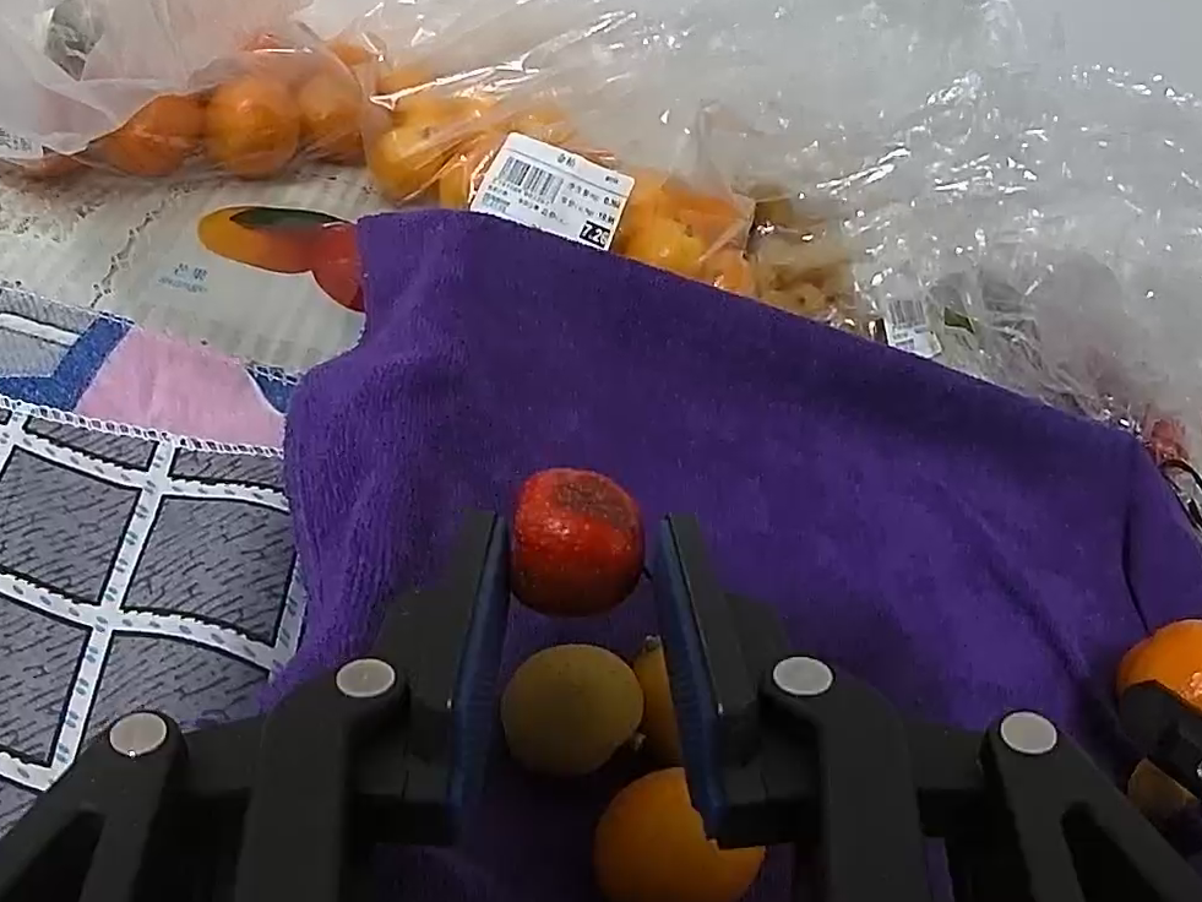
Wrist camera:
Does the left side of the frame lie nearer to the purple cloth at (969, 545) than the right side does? no
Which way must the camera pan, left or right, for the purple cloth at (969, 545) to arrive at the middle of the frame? right
